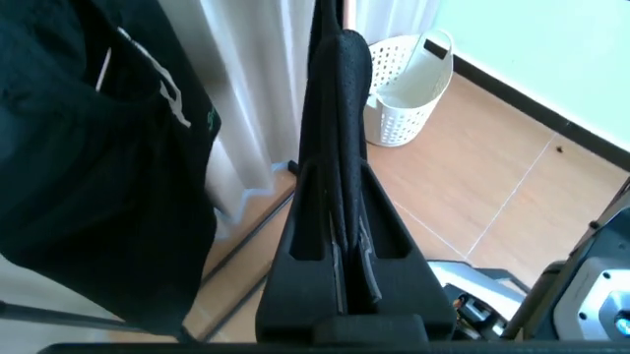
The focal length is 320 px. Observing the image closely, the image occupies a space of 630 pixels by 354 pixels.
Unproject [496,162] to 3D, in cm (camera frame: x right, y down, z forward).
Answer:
(86.1, -6.7, 147.1)

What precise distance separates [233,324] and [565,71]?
1733mm

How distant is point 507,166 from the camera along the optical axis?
4.791ft

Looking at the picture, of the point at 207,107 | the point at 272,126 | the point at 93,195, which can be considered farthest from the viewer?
the point at 272,126

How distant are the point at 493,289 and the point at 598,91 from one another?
3.347 ft

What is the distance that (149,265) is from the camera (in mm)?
437

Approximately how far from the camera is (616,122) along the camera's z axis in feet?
4.40

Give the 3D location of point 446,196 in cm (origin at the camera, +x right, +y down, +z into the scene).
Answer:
(59.7, 8.4, 140.5)

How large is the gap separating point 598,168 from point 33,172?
1.93 m

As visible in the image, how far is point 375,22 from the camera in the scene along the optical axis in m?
1.26

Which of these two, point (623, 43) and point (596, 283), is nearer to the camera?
point (596, 283)

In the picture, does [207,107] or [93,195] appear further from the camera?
[207,107]

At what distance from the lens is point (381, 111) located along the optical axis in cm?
123.6

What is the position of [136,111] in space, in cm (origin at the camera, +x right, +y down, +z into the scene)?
(-18.0, -6.7, 32.5)

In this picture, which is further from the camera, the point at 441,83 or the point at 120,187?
the point at 441,83

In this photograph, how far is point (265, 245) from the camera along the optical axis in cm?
130.6

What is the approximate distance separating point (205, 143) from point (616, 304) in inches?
27.37

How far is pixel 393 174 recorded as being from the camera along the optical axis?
1466mm

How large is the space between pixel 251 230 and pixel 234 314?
1.072 ft

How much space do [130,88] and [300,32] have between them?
23.79 inches

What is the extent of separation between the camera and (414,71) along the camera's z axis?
1477 mm

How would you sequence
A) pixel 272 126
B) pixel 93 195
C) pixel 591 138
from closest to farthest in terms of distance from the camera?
pixel 93 195
pixel 272 126
pixel 591 138

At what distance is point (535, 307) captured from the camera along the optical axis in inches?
16.73
